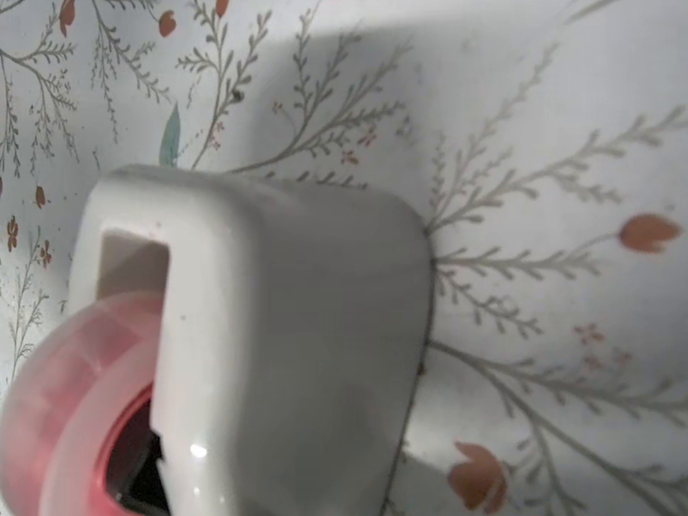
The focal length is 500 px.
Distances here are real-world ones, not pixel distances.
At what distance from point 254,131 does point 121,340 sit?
0.07 m

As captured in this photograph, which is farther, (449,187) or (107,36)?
(107,36)

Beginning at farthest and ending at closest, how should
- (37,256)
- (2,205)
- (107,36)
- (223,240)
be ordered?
(2,205) > (37,256) > (107,36) > (223,240)

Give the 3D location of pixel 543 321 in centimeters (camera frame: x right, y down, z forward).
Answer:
(3.3, 1.0, 8.9)

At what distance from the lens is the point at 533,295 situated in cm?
9.0

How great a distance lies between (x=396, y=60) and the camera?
11.0 cm

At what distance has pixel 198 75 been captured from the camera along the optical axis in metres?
0.15

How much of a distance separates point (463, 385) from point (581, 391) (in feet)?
0.06

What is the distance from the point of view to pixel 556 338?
0.09 m

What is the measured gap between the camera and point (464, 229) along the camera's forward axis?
0.10 metres

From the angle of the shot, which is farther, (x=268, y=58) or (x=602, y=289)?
(x=268, y=58)

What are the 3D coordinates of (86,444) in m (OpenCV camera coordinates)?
(-0.039, 0.026, 0.069)

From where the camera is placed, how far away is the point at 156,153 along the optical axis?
0.16 metres

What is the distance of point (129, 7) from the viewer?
0.18 m

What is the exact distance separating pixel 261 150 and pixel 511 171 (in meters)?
0.06

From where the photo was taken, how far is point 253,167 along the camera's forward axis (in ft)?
0.44

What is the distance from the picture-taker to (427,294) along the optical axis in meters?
0.10

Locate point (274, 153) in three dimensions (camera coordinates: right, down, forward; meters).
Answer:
(-0.018, -0.024, 0.129)

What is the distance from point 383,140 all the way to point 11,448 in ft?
0.29

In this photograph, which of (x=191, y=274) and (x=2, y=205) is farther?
(x=2, y=205)

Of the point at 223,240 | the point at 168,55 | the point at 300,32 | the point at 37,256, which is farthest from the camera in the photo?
the point at 37,256

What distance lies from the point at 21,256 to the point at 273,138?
17.2 cm
